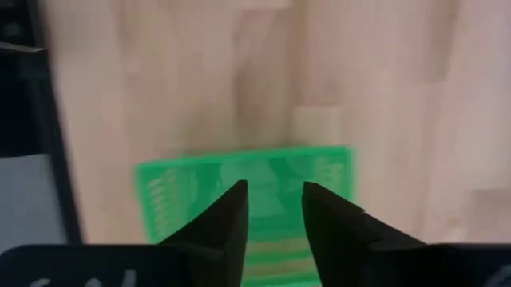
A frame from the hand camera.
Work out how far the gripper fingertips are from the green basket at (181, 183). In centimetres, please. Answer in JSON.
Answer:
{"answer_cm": 15.0}
